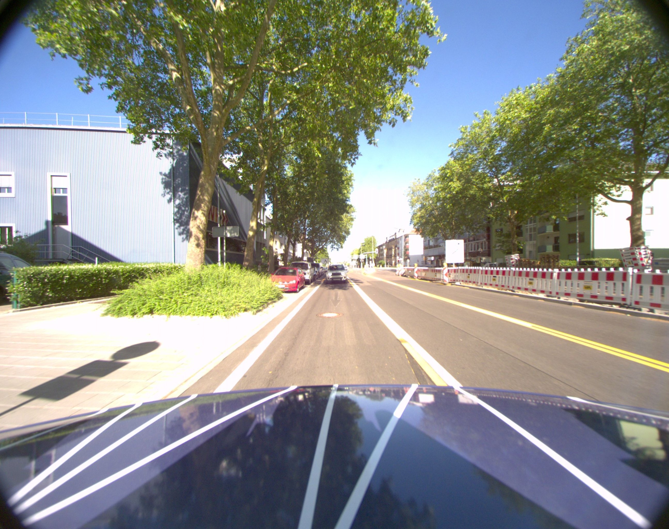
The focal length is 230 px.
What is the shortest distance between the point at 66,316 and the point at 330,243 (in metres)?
50.5

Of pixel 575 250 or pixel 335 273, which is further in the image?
pixel 575 250

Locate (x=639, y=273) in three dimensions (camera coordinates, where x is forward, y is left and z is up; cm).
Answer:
(1649, -2130, -41)

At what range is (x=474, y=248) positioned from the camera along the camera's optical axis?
53.3 meters

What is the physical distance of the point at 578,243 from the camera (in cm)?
2961

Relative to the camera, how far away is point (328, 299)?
11516mm

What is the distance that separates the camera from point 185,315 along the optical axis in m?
6.49

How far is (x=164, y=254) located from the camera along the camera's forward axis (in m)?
19.3

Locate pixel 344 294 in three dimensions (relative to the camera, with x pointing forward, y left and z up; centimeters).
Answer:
(1343, -52, -156)

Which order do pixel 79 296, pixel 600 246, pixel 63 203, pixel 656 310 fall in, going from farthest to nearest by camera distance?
pixel 600 246
pixel 63 203
pixel 79 296
pixel 656 310

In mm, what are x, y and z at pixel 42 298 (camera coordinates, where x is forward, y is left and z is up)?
(7388, 9224, -995)

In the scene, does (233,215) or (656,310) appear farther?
(233,215)

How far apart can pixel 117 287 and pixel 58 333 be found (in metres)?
5.29

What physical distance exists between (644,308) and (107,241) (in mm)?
29409

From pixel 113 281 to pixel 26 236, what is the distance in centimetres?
1291

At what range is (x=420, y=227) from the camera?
174ft

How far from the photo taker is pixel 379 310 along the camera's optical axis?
859cm

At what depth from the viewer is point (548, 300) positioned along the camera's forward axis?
8.96 m

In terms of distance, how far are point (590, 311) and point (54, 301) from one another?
16811mm

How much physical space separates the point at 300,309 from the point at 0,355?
6776 mm

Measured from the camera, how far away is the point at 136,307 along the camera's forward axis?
6.47 metres

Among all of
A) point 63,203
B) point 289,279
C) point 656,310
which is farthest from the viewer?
point 63,203

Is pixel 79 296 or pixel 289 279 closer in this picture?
pixel 79 296
